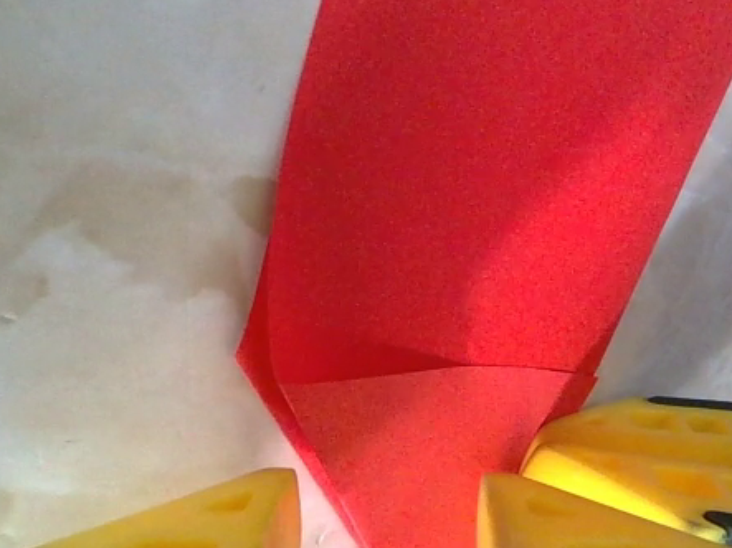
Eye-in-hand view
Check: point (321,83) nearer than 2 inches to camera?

no

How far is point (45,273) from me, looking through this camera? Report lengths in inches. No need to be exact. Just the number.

3

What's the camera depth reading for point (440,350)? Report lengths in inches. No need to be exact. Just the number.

5

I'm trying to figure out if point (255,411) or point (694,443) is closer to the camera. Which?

point (255,411)

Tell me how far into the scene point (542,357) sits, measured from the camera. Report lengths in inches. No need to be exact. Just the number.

5

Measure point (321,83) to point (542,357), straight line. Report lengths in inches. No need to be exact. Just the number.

3

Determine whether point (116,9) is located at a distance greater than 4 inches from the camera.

no

